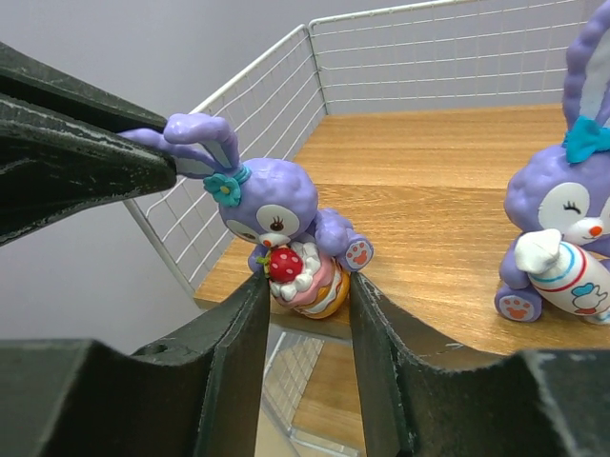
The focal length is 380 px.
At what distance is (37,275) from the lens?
1.476 feet

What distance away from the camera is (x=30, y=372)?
32 mm

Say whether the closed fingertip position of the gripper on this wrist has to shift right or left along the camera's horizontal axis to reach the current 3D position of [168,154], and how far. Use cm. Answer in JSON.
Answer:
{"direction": "left", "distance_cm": 4.1}

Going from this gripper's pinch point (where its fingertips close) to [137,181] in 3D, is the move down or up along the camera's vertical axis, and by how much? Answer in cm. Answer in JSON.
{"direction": "up", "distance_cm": 3.4}

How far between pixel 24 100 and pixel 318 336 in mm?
124

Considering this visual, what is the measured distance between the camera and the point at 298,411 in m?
0.296

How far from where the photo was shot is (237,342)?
0.275 ft

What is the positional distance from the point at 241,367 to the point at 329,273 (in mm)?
54

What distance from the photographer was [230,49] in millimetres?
418

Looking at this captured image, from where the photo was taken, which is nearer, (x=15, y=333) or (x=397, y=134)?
(x=397, y=134)

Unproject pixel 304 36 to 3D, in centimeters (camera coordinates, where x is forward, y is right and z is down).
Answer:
(26.5, -0.6, -14.1)

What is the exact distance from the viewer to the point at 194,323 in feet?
0.303

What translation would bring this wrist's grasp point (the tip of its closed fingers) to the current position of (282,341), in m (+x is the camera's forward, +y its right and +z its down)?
(0.124, -0.020, 0.060)

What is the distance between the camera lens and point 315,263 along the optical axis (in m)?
0.133

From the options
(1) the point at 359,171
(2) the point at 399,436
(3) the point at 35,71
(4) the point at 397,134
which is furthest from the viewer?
(4) the point at 397,134

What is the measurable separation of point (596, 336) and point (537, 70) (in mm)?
180

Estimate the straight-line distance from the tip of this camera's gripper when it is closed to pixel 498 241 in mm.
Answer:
84

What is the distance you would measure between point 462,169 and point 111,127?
17.2cm

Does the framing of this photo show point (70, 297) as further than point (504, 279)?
Yes

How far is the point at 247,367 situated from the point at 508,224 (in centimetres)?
13.2

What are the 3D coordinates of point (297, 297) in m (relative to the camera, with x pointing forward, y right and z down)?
(0.131, -0.005, 0.022)

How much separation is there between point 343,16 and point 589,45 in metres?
0.194

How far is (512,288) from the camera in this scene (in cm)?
12.0

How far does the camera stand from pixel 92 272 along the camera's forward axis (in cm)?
47.6

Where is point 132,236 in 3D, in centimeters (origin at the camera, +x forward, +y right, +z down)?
(46.8, -22.6, 0.3)

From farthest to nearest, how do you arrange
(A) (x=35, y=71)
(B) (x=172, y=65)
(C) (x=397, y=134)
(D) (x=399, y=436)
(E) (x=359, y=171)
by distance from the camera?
(B) (x=172, y=65), (C) (x=397, y=134), (E) (x=359, y=171), (A) (x=35, y=71), (D) (x=399, y=436)

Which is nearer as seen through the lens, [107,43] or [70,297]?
[107,43]
